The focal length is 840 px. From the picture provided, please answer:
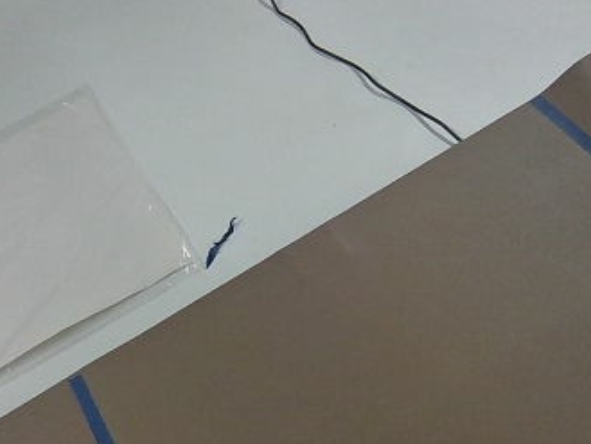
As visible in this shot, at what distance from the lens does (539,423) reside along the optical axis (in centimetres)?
49.8

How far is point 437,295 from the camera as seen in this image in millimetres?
565

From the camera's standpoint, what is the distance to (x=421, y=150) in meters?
0.778

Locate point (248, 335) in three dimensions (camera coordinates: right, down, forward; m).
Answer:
(-0.032, 0.078, 0.574)

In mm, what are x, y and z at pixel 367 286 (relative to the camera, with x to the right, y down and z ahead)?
(50, 45, 579)

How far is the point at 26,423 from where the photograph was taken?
56.5 cm

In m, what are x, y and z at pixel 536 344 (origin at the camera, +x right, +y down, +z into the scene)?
(0.154, 0.078, 0.529)

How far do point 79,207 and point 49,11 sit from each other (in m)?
0.312

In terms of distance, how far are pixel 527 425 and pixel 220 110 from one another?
0.481 meters

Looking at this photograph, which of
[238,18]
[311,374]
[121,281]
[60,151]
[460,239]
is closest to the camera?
[311,374]

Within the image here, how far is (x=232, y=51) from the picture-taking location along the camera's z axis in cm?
90.5

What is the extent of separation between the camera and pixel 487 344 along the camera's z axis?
536mm

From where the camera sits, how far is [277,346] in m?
0.564

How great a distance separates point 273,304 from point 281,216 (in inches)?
7.44

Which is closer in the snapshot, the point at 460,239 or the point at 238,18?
the point at 460,239

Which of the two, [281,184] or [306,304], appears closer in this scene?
[306,304]

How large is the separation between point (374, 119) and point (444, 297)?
0.954 feet

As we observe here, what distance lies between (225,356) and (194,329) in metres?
0.033

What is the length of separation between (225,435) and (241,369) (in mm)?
48

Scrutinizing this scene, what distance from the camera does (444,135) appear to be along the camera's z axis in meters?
0.782

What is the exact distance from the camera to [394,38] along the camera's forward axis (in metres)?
0.873

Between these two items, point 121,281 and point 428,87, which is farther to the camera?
point 428,87

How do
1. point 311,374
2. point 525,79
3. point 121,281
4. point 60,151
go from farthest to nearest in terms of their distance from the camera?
point 60,151 → point 525,79 → point 121,281 → point 311,374
